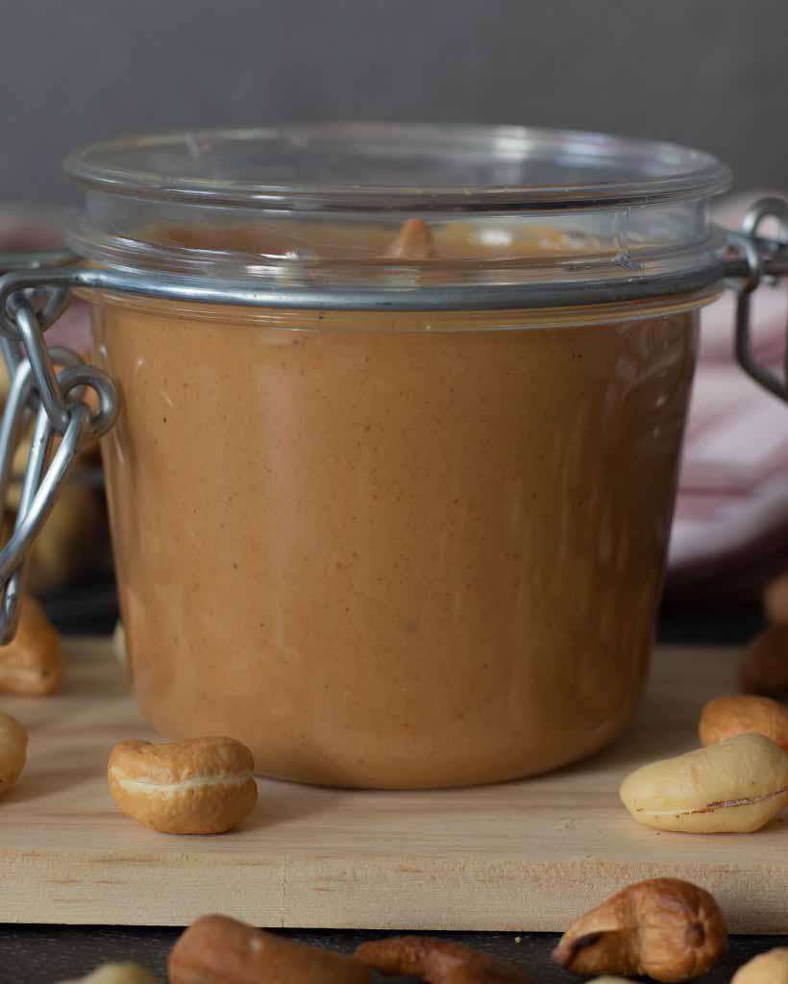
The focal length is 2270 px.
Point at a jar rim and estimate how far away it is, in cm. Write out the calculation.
Position in the image: (399, 167)
Opposite edges: (64, 167), (728, 172)
Span in pixels = √((728 − 64)² + (172 − 167)²) = 664 px
Actual span ≈ 10.5 cm
Distance = focal length × actual span / span in pixels = 2270 × 10.5 / 664 = 35.9 cm
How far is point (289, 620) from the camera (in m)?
0.300
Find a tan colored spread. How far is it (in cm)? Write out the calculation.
Position in the image: (394, 532)
Opposite edges: (113, 513), (664, 547)
Span in pixels = √((664 − 113)² + (547 − 513)²) = 552 px
Actual span ≈ 7.3 cm
Distance = focal length × actual span / span in pixels = 2270 × 7.3 / 552 = 30.0 cm
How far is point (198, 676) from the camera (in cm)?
31.2
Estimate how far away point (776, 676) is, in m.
0.345
